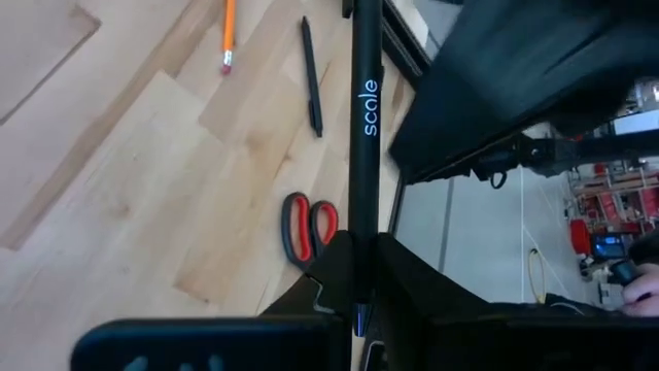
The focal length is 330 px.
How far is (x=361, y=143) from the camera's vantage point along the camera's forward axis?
0.105 metres

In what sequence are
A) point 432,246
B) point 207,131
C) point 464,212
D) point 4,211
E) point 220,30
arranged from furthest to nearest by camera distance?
point 464,212
point 432,246
point 220,30
point 207,131
point 4,211

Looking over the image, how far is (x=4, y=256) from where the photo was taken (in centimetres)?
18.1

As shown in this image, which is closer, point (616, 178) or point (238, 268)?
point (238, 268)

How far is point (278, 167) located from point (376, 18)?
0.235 m

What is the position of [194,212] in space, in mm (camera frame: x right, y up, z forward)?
(-109, -19, 261)

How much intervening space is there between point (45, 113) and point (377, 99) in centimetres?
21.4

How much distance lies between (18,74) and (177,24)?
0.120 m

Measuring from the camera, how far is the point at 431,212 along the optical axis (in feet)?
7.794

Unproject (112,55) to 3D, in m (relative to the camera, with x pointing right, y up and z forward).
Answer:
(-0.157, 0.095, 0.236)

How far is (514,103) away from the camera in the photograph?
0.300 ft

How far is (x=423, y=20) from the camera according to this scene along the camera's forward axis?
24.98 inches

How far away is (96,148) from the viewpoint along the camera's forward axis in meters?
0.219

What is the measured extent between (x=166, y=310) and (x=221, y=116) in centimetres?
16.1

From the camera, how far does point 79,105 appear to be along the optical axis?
0.217 meters

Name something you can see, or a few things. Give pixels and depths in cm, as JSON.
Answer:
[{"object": "black pen", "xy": [367, 123], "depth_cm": 10.5}, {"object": "orange pencil", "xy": [228, 37], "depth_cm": 30.4}]

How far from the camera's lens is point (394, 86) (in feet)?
1.709

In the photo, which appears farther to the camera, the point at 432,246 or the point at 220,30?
the point at 432,246
